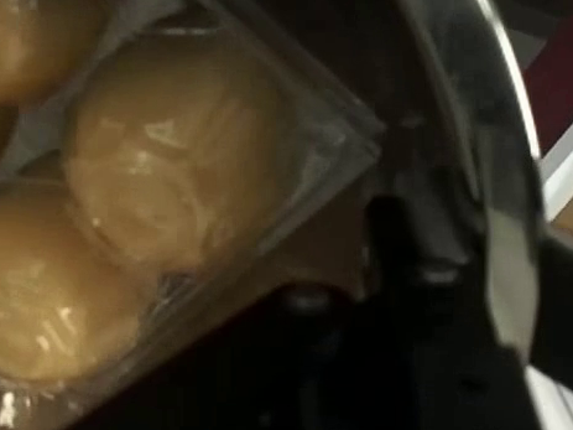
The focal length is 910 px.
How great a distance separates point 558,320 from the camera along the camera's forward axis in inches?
4.99

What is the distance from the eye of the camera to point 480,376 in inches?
3.96

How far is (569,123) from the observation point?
3.409 ft

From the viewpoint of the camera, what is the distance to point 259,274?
0.178 meters

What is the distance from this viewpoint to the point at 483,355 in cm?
10.5

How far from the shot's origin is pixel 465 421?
9.4 centimetres

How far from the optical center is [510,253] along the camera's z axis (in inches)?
5.45

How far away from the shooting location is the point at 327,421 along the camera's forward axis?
0.124 metres

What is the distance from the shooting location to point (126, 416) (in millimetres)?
99
